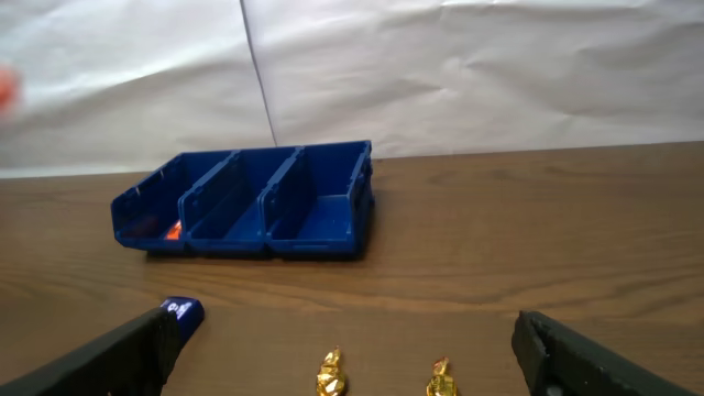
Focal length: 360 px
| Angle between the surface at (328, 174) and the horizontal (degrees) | 85 |
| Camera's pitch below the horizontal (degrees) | 29 |
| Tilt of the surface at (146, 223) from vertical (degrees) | 4 |
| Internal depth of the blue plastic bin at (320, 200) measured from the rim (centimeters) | 8 |
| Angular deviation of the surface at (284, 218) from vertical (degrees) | 7 |
